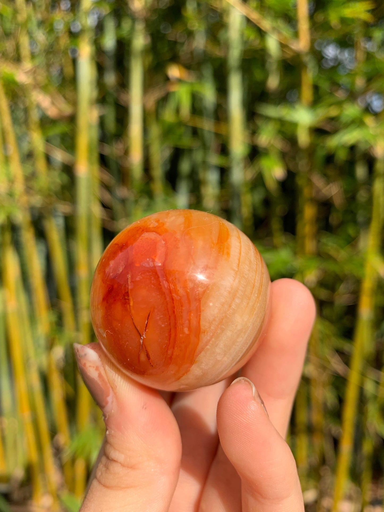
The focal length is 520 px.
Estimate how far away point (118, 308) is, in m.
0.144
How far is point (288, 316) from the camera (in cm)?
17.3
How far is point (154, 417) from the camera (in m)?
0.158
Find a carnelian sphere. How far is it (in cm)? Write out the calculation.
Position in the image: (180, 299)
Edge pixels: (133, 377), (226, 222)
Span in the image = √((226 − 133)² + (377 − 222)²) = 181 px
Real span ≈ 5.0 cm
Distance from the camera = focal length × real span ÷ span in the image = 520 × 5.0 ÷ 181 = 14.4 cm
